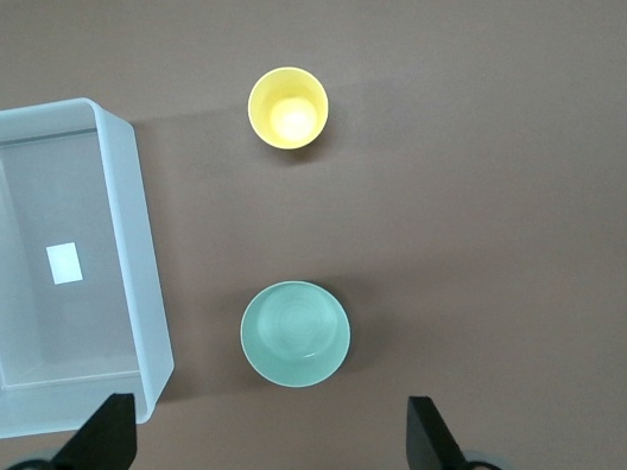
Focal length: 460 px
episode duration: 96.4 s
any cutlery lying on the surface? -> No, none visible.
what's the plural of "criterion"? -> The plural of "criterion" is "criteria".
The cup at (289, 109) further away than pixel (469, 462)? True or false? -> true
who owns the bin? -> Can't tell from the photo.
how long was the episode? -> 96.4 s
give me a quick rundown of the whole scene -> Looking down at a plain brownish-grey surface with a yellow cup near the top and a teal green bowl below it. A pale blue-white rectangular bin is cut off by the left edge, and two black gripper fingers show at the bottom.
